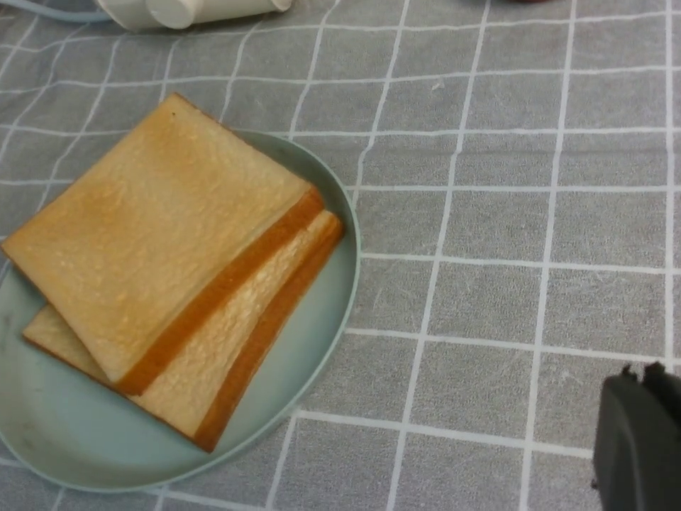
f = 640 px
### Compute the depth of the surface at x=416, y=305 in camera coordinates. Reply in plain English.
The camera sees the surface at x=416, y=305 at a depth of 283 mm.

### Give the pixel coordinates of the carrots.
I don't see any carrots in this image.

